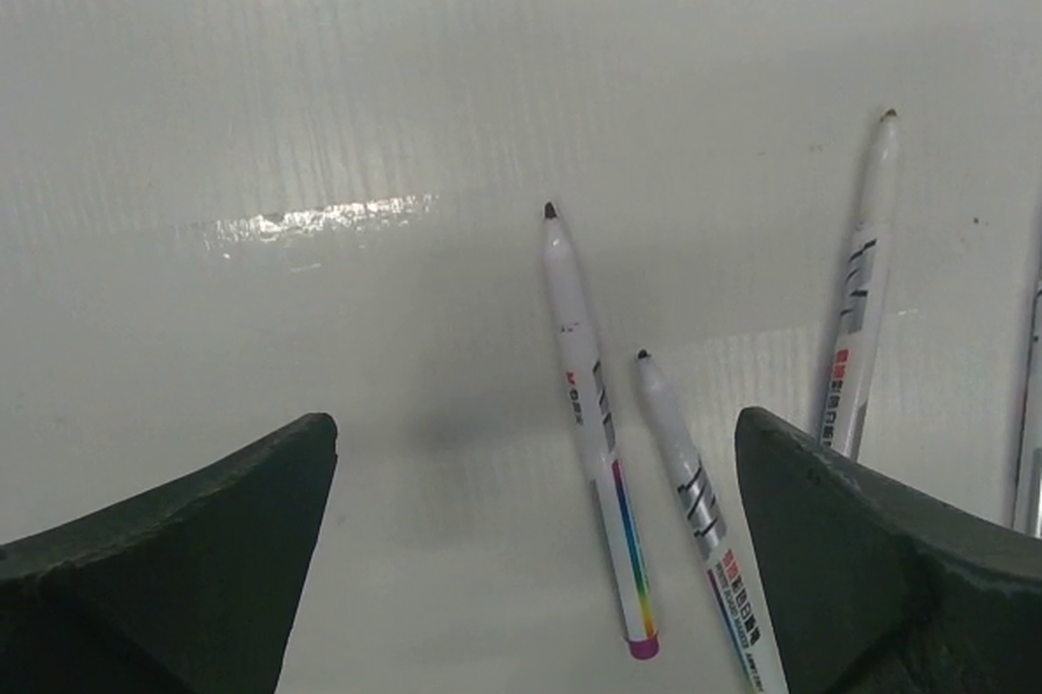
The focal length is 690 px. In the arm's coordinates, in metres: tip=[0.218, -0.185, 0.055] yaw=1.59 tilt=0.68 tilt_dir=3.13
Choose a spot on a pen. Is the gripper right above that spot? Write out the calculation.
Pen: at (580, 352)
Where the gripper would land: (536, 380)
Error right in the picture ≈ 0.012 m
Error up in the picture ≈ 0.008 m
Picture right, in the arm's axes = (cos(yaw), sin(yaw)) = (cos(1.59), sin(1.59)) = (-0.019, 1.000)
Picture up, in the arm's axes = (-sin(yaw), cos(yaw)) = (-1.000, -0.019)
Move = error right * picture right + error up * picture up = 0.012 * (-0.019, 1.000) + 0.008 * (-1.000, -0.019) = (-0.008, 0.012) m
Target = tip + move = (0.218, -0.185) + (-0.008, 0.012) = (0.210, -0.173) m
Distance to move = sqrt((-0.008)^2 + 0.012^2) = 0.014 m
Lined up (within 0.02 m)? 0.014 < 0.02, so yes
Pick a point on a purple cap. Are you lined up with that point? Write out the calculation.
Purple cap: at (645, 647)
Where the gripper would land: (536, 380)
Error right in the picture ≈ 0.031 m
Error up in the picture ≈ -0.080 m
Picture right, in the arm's axes = (cos(yaw), sin(yaw)) = (cos(1.59), sin(1.59)) = (-0.019, 1.000)
Picture up, in the arm's axes = (-sin(yaw), cos(yaw)) = (-1.000, -0.019)
Move = error right * picture right + error up * picture up = 0.031 * (-0.019, 1.000) + (-0.080) * (-1.000, -0.019) = (0.079, 0.033) m
Target = tip + move = (0.218, -0.185) + (0.079, 0.033) = (0.297, -0.152) m
Distance to move = sqrt(0.079^2 + 0.033^2) = 0.086 m
Lined up (within 0.02 m)? 0.086 >= 0.02, so no
